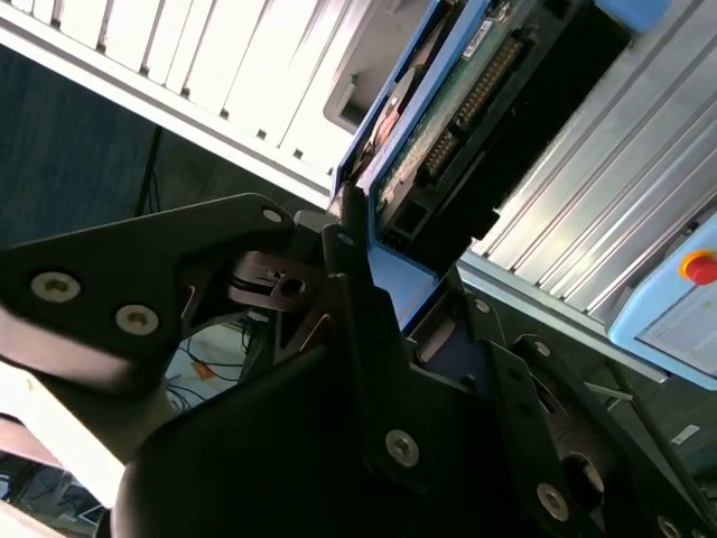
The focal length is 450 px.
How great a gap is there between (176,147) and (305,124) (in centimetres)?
97.8

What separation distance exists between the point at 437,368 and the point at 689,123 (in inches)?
18.00

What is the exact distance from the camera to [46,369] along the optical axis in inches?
2.61

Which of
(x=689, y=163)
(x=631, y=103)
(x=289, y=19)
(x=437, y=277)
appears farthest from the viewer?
(x=689, y=163)

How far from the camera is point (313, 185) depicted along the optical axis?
466 mm

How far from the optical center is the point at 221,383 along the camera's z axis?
1.557 m

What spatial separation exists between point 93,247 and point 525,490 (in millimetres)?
85

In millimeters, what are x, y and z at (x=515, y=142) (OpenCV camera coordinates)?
(44, -34, 123)

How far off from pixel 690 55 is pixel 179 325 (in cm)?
50.0

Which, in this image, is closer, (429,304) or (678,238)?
(429,304)

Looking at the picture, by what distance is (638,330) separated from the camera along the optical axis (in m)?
0.507

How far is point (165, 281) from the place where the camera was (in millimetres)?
79

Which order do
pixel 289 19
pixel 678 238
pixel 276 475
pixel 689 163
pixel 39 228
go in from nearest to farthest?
1. pixel 276 475
2. pixel 289 19
3. pixel 689 163
4. pixel 678 238
5. pixel 39 228

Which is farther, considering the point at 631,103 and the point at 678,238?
the point at 678,238

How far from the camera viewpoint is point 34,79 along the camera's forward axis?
1171mm

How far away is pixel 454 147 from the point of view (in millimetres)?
126

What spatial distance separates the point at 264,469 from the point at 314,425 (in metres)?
0.012

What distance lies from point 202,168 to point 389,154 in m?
1.258

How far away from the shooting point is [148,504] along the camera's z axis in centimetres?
5.2

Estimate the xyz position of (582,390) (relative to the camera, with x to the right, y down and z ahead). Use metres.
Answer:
(0.058, 0.032, 0.113)

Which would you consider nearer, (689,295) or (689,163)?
(689,163)

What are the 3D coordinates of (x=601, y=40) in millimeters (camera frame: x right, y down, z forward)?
(61, -56, 109)

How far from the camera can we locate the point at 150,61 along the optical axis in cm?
40.5
